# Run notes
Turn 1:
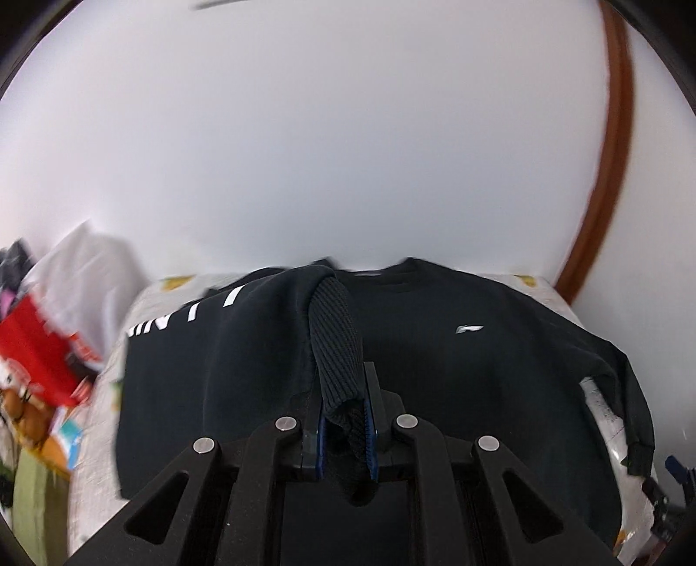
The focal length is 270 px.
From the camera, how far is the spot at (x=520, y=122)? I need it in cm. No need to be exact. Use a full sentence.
In camera coordinates, the spot at (x=520, y=122) has a depth of 29 cm.
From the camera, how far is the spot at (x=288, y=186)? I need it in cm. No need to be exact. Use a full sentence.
The spot at (x=288, y=186) has a depth from the camera of 36 cm.
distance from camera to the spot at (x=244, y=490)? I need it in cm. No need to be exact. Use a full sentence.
The range from the camera to the spot at (x=244, y=490) is 5 cm.
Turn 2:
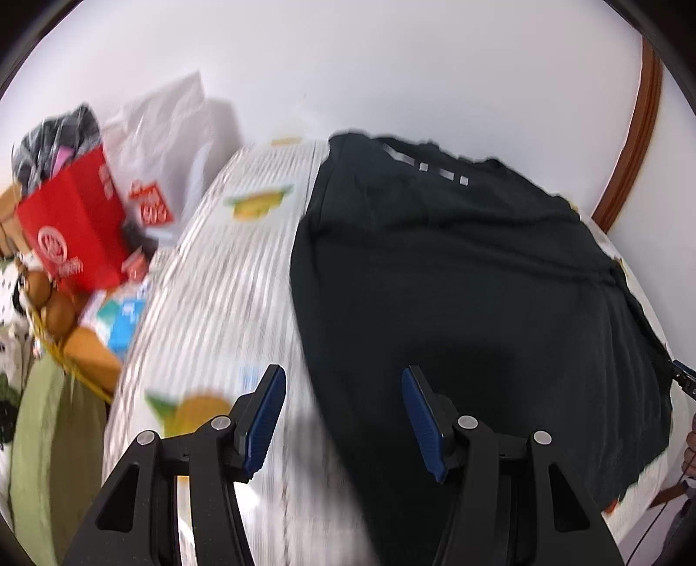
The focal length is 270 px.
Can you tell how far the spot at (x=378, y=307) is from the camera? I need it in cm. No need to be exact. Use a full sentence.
In this image, the depth of the spot at (x=378, y=307) is roughly 20 cm.
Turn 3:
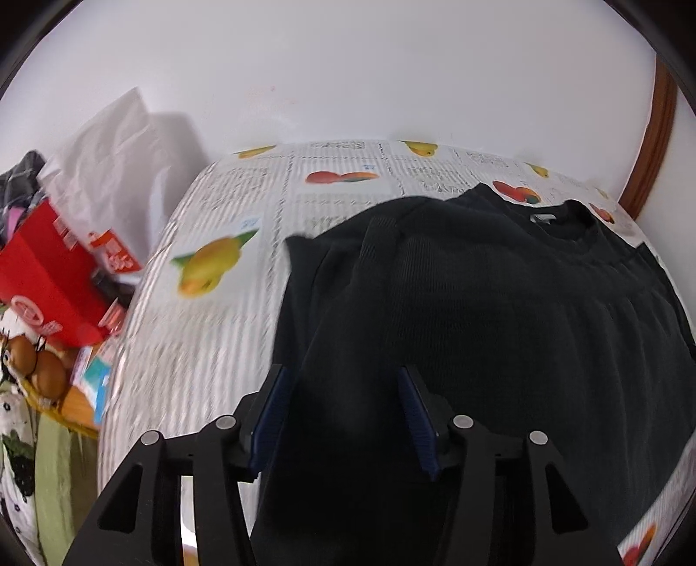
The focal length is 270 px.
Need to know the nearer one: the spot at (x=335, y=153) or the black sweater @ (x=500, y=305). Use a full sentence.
Depth-wise, of the spot at (x=335, y=153) and the black sweater @ (x=500, y=305), the nearer is the black sweater @ (x=500, y=305).
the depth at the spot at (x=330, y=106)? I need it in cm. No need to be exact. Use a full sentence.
Seen from the camera, the spot at (x=330, y=106) lies at a depth of 31 cm.
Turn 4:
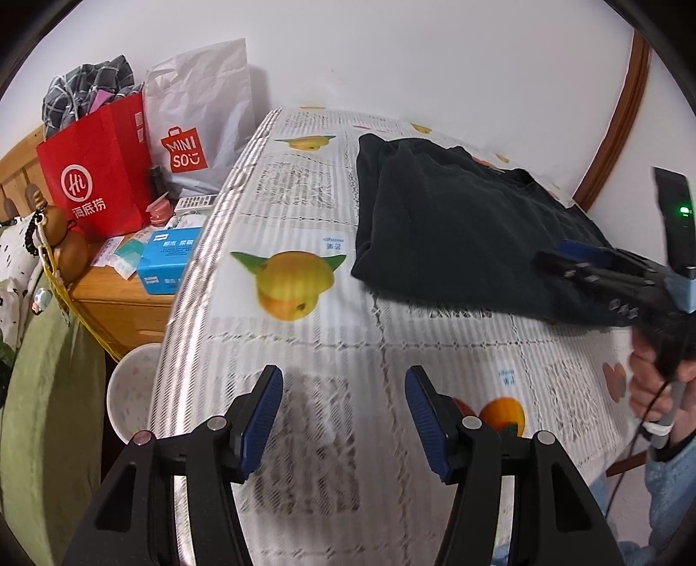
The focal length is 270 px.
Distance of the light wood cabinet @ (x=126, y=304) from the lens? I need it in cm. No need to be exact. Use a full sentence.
The camera sees the light wood cabinet @ (x=126, y=304) at a depth of 33 cm.
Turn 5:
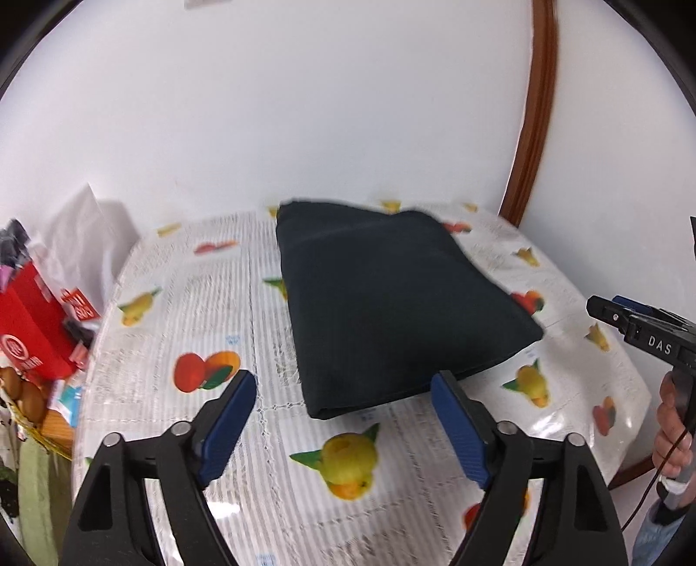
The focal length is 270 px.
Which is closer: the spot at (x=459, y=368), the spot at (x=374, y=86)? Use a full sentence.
For the spot at (x=459, y=368) versus the spot at (x=374, y=86), closer to the camera is the spot at (x=459, y=368).
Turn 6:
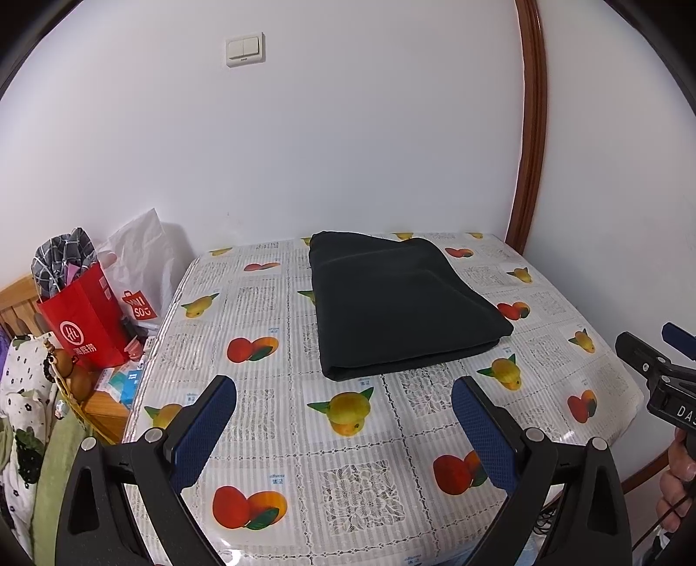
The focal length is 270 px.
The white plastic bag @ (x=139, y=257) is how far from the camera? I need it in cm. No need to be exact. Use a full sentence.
The camera's distance to the white plastic bag @ (x=139, y=257) comes out to 49 cm.
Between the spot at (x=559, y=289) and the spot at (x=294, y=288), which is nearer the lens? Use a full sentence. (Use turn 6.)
From the camera's viewpoint, the closer of the spot at (x=294, y=288) and the spot at (x=559, y=289) is the spot at (x=294, y=288).
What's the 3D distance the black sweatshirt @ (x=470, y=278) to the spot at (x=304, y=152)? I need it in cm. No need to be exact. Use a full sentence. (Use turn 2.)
Between the black sweatshirt @ (x=470, y=278) and the spot at (x=304, y=152), the distance is 33 cm.
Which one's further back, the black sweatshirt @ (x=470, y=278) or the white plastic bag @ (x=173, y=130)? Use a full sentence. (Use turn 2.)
Of the black sweatshirt @ (x=470, y=278) and the white plastic bag @ (x=173, y=130), the one with the larger depth is the white plastic bag.
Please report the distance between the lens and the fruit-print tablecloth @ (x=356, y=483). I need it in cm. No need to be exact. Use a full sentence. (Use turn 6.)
The camera's distance to the fruit-print tablecloth @ (x=356, y=483) comes out to 22 cm.
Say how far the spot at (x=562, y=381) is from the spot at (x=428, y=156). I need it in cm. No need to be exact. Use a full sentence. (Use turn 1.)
The distance from the spot at (x=562, y=381) to the spot at (x=428, y=156) is 39 cm.
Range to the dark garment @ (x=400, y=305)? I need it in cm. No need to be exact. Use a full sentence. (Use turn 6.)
In camera coordinates, the dark garment @ (x=400, y=305) has a depth of 36 cm.
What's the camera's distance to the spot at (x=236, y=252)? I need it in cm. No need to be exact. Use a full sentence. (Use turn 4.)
The z-distance from the camera to the spot at (x=236, y=252) is 18 cm.
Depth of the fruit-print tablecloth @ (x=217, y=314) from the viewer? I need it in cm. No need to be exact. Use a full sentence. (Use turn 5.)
The fruit-print tablecloth @ (x=217, y=314) appears at a camera distance of 31 cm.
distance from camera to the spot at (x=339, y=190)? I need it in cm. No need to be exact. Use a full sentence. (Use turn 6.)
The camera depth at the spot at (x=339, y=190) is 62 cm.
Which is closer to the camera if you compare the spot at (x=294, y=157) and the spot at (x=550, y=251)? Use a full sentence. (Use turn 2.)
Comparing how far the spot at (x=294, y=157) and the spot at (x=550, y=251) are from the camera, the nearer is the spot at (x=550, y=251).
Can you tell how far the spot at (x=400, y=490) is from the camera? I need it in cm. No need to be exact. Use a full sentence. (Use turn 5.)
From the lens, the spot at (x=400, y=490) is about 17 cm away.
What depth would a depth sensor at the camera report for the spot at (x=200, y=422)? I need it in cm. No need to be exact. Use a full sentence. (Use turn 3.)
The camera's distance to the spot at (x=200, y=422) comes out to 13 cm.
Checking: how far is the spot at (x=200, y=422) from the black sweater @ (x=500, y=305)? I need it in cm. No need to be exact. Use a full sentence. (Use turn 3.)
The segment joining the spot at (x=200, y=422) and the black sweater @ (x=500, y=305) has a length of 20 cm.
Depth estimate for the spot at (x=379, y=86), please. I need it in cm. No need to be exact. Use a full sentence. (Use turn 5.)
The camera depth at the spot at (x=379, y=86) is 41 cm.
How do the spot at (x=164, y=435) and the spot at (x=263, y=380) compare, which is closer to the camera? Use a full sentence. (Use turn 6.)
Depth-wise, of the spot at (x=164, y=435) and the spot at (x=263, y=380), the nearer is the spot at (x=164, y=435).
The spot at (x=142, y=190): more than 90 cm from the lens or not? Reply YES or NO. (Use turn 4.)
NO
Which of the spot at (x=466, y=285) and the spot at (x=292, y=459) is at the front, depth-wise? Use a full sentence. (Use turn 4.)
For the spot at (x=466, y=285) versus the spot at (x=292, y=459), closer to the camera is the spot at (x=292, y=459).
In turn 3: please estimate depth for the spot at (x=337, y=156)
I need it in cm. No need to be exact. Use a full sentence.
The spot at (x=337, y=156) appears at a camera distance of 31 cm.
